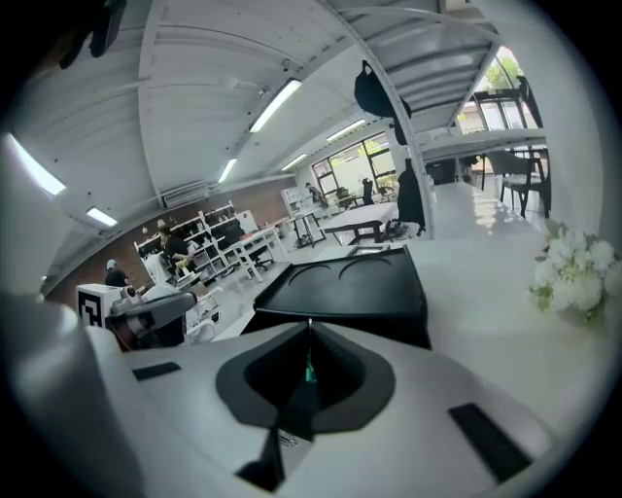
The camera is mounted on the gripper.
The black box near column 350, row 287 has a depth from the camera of 0.20 meters.
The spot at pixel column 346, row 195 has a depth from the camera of 4.67 meters.
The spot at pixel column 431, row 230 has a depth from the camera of 0.42 meters.
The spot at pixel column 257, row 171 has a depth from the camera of 4.70 meters.
